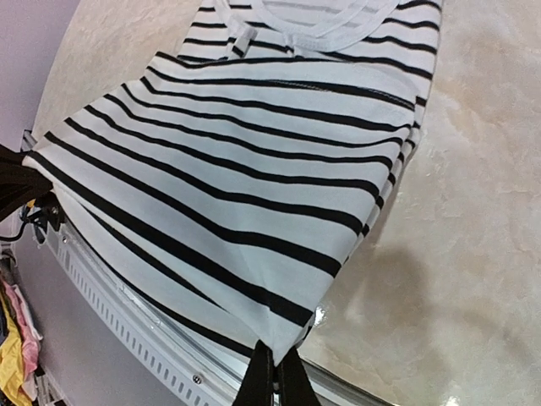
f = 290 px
Relative to the camera, point (265, 56) is deeper than point (390, 58) by 41 millimeters.
The distance between the lens and point (516, 106) is 136 millimeters.
Point (162, 96) appears at a camera distance of 213 millimeters.
Point (54, 94) has a depth from the camera of 392 millimeters.
